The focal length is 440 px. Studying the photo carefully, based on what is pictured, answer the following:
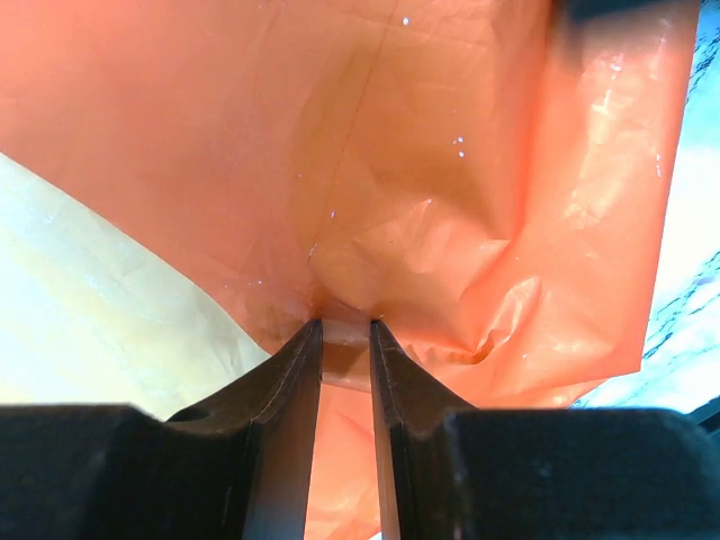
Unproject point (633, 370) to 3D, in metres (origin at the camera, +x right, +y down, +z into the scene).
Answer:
(0.113, 0.040, 0.181)

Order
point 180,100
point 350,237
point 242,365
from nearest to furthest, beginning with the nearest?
point 180,100 < point 350,237 < point 242,365

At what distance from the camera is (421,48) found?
0.11 m

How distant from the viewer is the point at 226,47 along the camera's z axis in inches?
4.07

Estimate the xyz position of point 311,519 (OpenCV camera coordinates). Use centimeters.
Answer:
(-2.4, 11.2, 20.1)

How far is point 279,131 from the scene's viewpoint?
0.12 m

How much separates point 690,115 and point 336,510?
205mm

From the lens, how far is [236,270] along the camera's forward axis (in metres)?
0.13

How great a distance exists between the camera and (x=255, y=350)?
0.499 ft

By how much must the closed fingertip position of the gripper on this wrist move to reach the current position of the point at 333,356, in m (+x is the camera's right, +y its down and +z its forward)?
(-0.004, 0.010, 0.008)

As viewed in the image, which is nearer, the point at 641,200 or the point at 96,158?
the point at 96,158

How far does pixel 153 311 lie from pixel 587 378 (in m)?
0.16

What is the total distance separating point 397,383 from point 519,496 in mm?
62

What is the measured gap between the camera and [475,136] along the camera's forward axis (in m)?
0.12

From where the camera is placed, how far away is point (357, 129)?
120 millimetres

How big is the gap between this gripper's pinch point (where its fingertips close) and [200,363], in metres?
0.05

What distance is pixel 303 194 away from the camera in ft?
0.41

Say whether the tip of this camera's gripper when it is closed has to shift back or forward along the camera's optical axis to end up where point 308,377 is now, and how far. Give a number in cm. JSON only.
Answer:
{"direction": "back", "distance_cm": 3.2}

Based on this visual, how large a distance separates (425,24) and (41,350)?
0.15 metres

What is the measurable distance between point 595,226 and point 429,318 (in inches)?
2.52

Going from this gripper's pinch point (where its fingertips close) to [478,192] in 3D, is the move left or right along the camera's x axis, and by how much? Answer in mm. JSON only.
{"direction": "right", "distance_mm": 41}

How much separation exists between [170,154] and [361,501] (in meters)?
0.17

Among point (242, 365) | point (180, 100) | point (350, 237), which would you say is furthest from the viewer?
point (242, 365)

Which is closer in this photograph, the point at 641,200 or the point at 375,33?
the point at 375,33

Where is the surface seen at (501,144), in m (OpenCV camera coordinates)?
(0.040, -0.038, 0.126)

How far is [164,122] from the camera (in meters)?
0.11

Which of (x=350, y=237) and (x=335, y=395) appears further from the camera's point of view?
(x=335, y=395)
